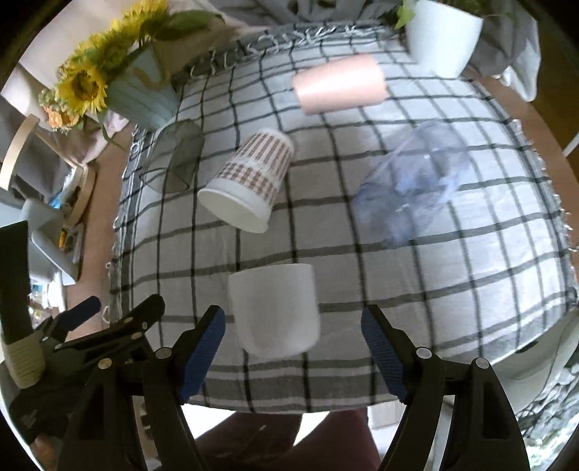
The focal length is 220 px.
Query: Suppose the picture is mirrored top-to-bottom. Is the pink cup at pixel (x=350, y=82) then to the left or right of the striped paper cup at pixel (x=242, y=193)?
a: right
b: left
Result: a
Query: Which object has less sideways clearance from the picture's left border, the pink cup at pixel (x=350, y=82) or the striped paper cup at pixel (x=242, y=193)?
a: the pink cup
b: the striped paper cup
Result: b
